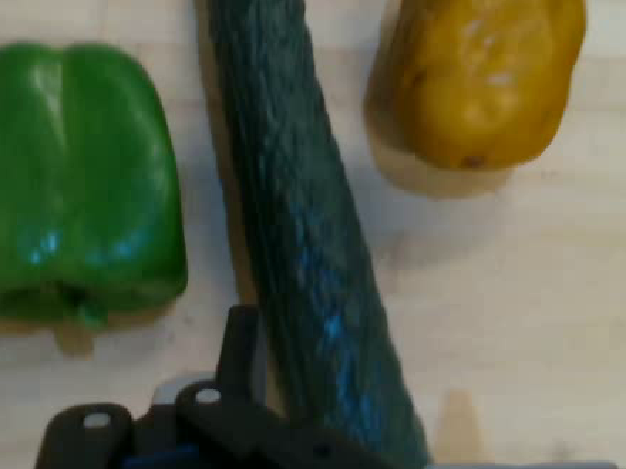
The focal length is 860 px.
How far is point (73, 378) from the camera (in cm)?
27.6
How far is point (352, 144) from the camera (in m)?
0.31
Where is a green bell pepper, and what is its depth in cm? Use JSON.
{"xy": [70, 186], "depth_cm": 23.6}
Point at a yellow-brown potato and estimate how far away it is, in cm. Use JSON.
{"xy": [481, 43], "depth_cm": 27.2}
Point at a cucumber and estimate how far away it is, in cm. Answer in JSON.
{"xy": [299, 192], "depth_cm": 26.3}
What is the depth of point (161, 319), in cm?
28.5
